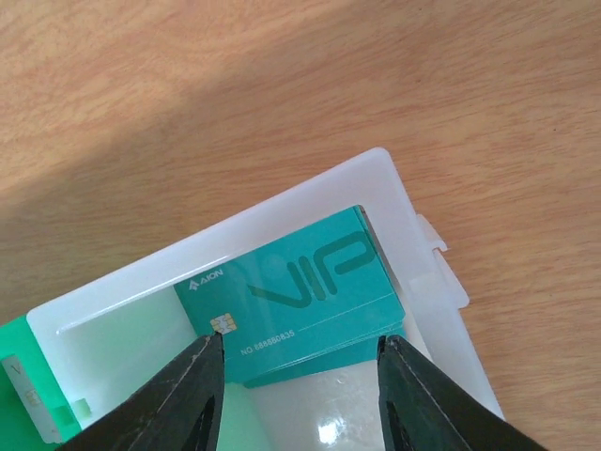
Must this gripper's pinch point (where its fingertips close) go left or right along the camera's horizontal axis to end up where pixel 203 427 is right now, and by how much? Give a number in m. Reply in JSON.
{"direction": "left", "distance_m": 0.022}

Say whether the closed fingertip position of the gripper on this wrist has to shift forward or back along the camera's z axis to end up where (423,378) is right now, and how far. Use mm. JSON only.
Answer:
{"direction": "back", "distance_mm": 27}

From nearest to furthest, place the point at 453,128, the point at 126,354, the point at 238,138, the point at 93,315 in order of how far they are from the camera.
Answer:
the point at 93,315, the point at 126,354, the point at 453,128, the point at 238,138

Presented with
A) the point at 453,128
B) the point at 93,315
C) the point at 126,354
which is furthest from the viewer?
the point at 453,128

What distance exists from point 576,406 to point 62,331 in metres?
0.203

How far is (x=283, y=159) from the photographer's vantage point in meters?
0.169

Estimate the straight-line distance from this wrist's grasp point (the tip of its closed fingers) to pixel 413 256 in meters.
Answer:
0.038

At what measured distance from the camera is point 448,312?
0.086 m

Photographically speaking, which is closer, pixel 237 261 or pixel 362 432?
pixel 237 261

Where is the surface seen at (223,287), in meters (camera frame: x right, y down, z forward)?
(-0.033, 0.029, 0.163)

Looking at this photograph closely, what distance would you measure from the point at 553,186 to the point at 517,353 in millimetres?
73

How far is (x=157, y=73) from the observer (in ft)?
0.576

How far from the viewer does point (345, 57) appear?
156 mm

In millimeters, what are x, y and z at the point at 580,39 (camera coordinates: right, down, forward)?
(106, -68, 136)

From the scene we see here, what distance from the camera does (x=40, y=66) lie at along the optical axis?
0.622 feet

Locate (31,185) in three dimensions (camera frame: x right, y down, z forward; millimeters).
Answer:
(-148, -21, 203)

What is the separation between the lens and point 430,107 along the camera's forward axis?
152mm

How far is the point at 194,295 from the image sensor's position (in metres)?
0.167

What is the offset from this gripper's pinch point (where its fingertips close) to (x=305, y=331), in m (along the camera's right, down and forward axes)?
(0.003, 0.012, 0.062)

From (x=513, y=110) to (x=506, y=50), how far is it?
0.023m

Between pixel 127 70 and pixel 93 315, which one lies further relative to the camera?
pixel 127 70

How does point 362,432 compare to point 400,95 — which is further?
point 362,432

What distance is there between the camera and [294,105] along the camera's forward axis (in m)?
0.164

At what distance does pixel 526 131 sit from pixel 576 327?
0.084 meters

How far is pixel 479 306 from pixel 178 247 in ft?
0.427

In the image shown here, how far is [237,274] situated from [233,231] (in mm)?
69

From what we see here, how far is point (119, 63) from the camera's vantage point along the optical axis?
0.588 feet
